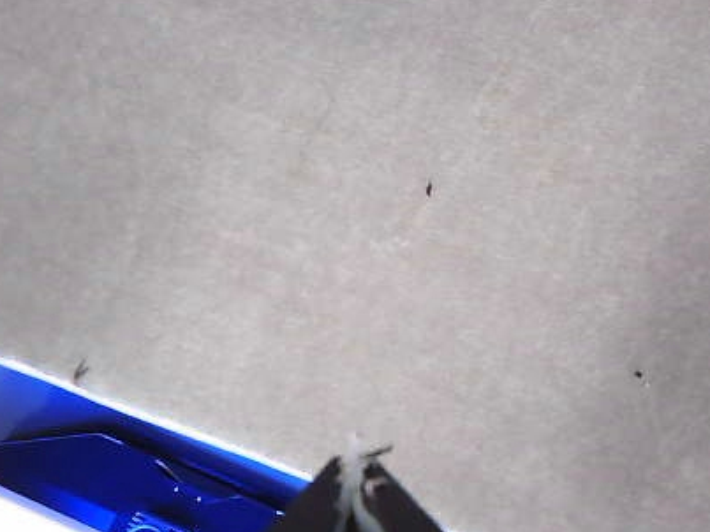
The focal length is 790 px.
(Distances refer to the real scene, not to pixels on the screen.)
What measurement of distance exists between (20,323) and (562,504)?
230 millimetres

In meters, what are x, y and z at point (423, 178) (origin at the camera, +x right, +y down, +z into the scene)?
(0.029, -0.036, 0.336)

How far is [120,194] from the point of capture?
34.2cm

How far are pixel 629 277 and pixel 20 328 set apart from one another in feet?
0.818

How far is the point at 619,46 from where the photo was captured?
345 millimetres

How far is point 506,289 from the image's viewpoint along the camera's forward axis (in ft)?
1.054

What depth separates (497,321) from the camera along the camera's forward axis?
0.318m

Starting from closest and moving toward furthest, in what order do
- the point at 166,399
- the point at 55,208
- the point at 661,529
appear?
the point at 661,529
the point at 166,399
the point at 55,208

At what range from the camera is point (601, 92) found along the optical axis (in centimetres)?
34.0

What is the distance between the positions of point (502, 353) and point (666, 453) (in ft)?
0.237

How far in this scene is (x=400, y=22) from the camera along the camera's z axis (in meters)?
0.355

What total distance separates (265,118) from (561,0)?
0.449ft

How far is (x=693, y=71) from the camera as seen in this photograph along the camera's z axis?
33.9 cm

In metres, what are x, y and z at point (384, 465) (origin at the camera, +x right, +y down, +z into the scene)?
(0.012, 0.078, 0.306)

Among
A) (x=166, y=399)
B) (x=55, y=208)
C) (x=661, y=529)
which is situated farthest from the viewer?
(x=55, y=208)

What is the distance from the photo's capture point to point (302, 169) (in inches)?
13.40

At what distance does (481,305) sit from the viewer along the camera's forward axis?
32.0 cm

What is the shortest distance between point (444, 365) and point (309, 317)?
5.8 cm

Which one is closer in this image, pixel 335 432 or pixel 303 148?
pixel 335 432

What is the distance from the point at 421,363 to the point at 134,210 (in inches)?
5.42

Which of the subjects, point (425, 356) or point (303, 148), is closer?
point (425, 356)

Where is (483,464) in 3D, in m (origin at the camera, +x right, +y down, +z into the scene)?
(0.050, 0.077, 0.304)
